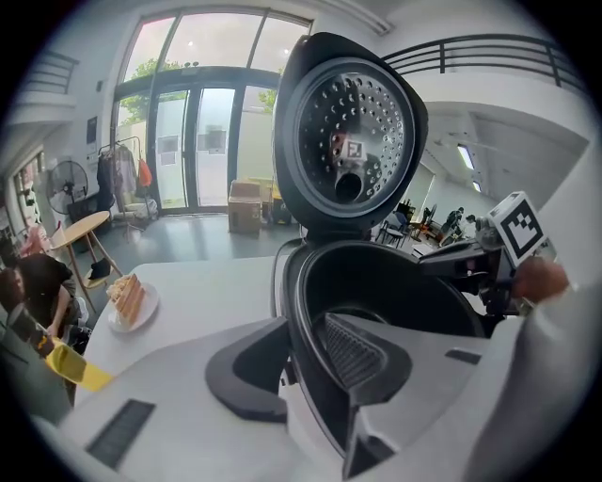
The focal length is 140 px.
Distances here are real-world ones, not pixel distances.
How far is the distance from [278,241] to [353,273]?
1.94 meters

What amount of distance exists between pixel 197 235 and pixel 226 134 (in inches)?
70.81

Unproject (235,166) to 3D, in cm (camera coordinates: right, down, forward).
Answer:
(-123.2, -141.6, 225.0)

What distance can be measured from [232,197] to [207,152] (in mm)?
1051

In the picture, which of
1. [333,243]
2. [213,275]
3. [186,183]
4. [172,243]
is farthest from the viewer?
[186,183]

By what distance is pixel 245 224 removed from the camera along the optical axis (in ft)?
6.74

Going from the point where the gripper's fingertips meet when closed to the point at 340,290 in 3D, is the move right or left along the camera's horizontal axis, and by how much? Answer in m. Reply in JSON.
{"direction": "right", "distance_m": 0.045}

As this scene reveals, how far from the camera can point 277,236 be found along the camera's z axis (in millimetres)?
2171

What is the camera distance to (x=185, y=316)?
0.24 m

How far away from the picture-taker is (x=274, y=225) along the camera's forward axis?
2.46m

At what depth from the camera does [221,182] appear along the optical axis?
91.28 inches

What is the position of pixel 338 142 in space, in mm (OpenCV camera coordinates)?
(41, -120, 144)

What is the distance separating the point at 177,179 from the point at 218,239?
1549 mm

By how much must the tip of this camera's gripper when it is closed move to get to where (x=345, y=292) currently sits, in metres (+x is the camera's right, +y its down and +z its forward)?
(0.053, 0.017, 0.084)

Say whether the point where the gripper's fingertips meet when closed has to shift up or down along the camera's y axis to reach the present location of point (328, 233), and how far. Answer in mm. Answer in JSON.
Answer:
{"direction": "up", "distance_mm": 67}

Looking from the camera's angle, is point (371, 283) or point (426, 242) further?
point (426, 242)

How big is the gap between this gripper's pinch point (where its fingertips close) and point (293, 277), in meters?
0.04

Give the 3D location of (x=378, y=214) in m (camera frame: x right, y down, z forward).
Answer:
(0.139, -0.055, 0.241)

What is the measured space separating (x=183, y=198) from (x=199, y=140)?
1.09m

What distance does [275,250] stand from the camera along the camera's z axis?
187.0 centimetres

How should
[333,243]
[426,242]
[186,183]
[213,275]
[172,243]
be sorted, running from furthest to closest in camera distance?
1. [426,242]
2. [186,183]
3. [172,243]
4. [213,275]
5. [333,243]

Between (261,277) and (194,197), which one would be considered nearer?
(261,277)

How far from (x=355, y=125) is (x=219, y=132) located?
9.432 ft

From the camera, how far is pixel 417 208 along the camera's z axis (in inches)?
172.47

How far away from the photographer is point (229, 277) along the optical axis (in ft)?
1.19

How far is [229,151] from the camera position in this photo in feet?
6.79

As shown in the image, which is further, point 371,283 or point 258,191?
point 258,191
